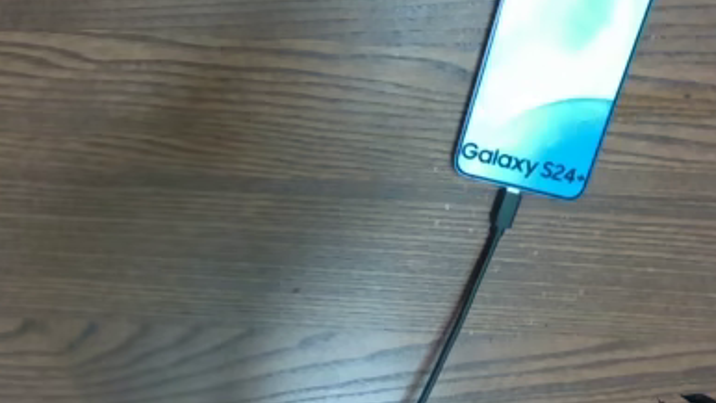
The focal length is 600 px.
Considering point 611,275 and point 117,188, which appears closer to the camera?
point 117,188

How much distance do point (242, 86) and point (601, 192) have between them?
0.685 feet

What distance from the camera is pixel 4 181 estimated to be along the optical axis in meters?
0.327

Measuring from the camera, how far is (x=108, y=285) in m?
0.345

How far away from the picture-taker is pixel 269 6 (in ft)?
1.026

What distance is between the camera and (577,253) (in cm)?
35.5

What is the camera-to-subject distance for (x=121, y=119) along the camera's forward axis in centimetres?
32.2

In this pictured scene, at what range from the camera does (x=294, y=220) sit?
1.118 ft

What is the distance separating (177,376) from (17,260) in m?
0.114

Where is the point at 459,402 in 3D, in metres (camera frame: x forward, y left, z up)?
(0.375, -0.064, -0.126)

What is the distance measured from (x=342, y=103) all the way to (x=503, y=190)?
102 millimetres

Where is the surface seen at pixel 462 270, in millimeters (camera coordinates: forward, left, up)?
(353, -61, -40)

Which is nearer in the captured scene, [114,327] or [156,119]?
[156,119]

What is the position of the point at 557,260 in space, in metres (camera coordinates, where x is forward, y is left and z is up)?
(0.355, -0.117, -0.035)

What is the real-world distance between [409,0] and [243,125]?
0.108m

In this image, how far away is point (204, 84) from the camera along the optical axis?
320 mm

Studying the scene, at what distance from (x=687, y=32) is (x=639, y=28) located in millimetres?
32

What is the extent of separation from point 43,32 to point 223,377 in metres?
0.217

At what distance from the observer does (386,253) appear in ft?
1.143

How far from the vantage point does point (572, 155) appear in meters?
0.331

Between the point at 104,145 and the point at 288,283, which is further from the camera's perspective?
the point at 288,283
